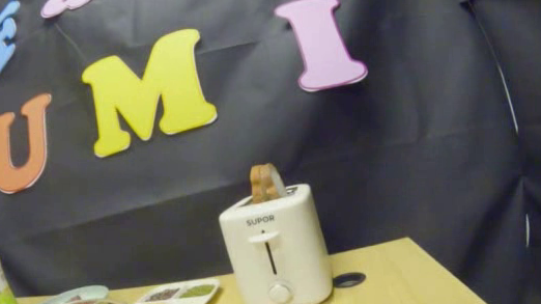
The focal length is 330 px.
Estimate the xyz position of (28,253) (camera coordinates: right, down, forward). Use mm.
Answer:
(-781, 306, 796)

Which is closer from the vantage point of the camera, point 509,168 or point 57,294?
point 509,168

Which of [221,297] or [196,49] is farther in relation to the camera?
[196,49]

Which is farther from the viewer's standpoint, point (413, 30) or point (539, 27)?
point (413, 30)

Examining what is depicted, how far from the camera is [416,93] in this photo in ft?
2.480

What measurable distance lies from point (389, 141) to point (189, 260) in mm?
583

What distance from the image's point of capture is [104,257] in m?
0.780

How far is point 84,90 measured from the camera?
841 millimetres

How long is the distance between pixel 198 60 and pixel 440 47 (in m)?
0.618

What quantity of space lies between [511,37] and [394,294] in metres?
0.725

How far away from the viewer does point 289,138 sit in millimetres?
778

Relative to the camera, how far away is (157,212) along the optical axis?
2.570 feet

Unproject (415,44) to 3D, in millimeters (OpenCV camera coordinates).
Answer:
(353, -336, 764)

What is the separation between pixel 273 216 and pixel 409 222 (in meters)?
0.475

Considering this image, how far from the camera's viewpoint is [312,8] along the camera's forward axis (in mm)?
809

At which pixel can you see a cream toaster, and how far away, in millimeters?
(276,249), 383 millimeters

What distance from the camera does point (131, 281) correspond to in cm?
76.5

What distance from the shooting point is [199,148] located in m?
0.795
